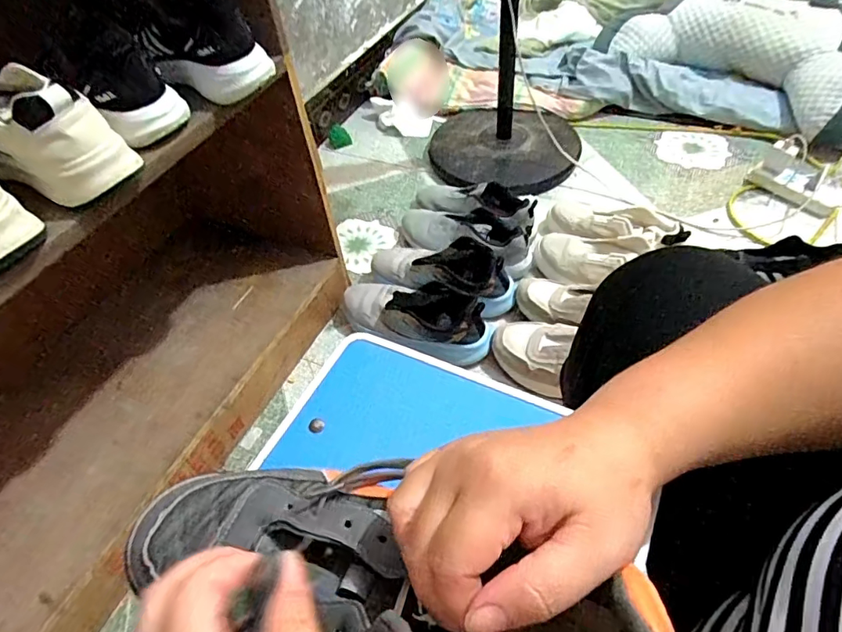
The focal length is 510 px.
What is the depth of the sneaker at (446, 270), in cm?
97.4
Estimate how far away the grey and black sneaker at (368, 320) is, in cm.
91.8
